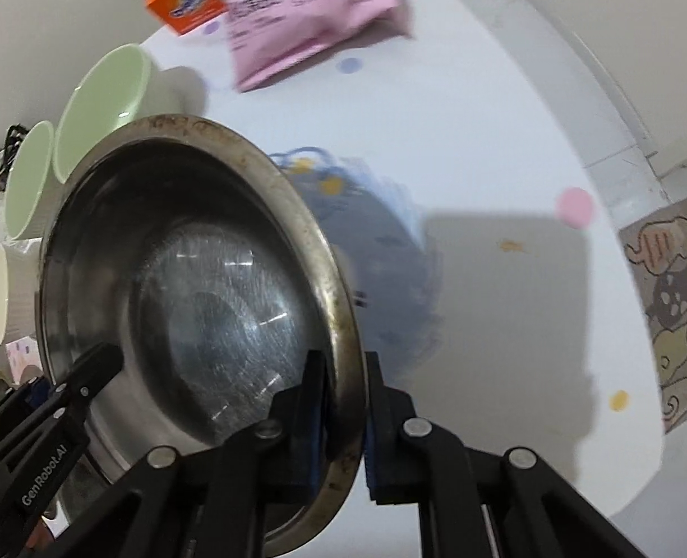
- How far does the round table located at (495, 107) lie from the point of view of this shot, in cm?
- The depth is 17.4 centimeters.
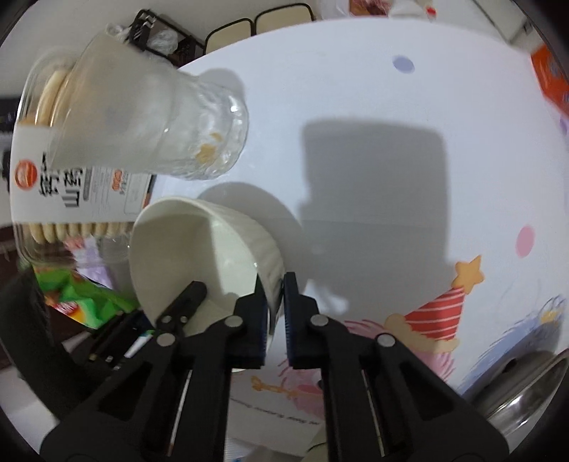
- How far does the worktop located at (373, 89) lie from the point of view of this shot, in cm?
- The depth is 11.1 centimeters.
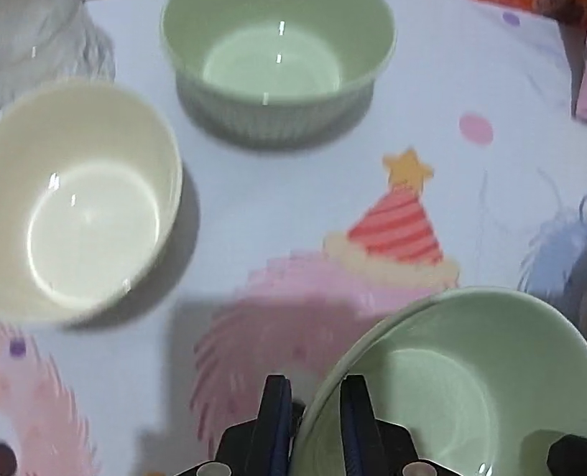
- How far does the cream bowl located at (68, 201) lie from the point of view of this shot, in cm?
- The depth is 22.6 centimeters.
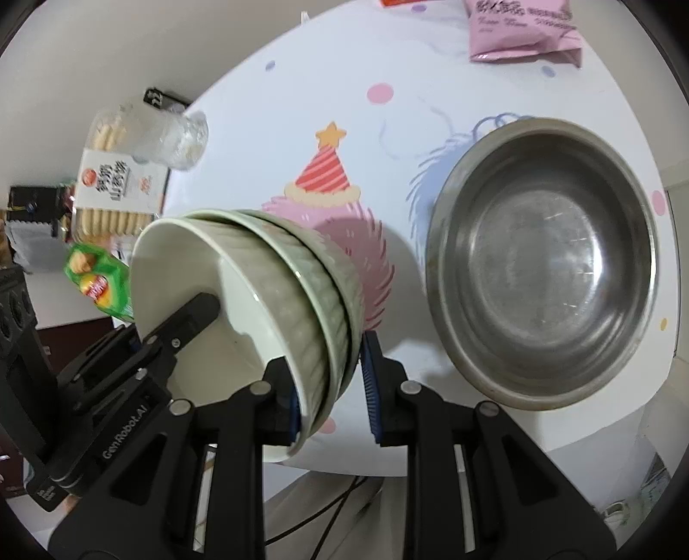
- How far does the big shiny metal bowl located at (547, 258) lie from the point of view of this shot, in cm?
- The depth is 15.3 centimeters.
